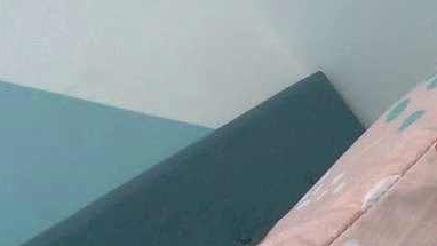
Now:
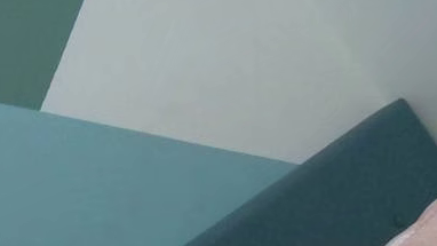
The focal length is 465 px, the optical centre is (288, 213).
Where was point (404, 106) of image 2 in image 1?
[322, 78]
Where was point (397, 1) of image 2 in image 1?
out of view
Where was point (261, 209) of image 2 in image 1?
[179, 166]
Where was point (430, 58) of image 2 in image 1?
[338, 30]
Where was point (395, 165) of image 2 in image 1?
[309, 129]
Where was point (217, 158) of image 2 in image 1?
[139, 121]
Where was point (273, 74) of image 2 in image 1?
[192, 44]
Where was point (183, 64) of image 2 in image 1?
[102, 30]
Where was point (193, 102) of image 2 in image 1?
[113, 67]
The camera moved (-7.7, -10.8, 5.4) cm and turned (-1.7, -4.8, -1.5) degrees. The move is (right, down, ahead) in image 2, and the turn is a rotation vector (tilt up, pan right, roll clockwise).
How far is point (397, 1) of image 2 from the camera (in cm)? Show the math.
In image 1: out of view, so can't triangulate
Estimated depth ≈ 85.7 cm
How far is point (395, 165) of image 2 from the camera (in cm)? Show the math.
In image 1: (309, 129)
Lens distortion: small
With the camera's turn undone = (309, 129) rotated by (1.7, 4.8, 1.5) degrees = (351, 115)
Parallax in y = 115 - 165 = -50 px
Pixels from centre = 115 - 213 = -98 px
Depth = (focal length × move down - pixels from centre × move ahead) / parallax = (465 × (-10.8) - (-98) × 5.4) / (-50) = (-5022 - (-529.2)) / (-50) = -4492.8 / (-50) = 89.9 cm
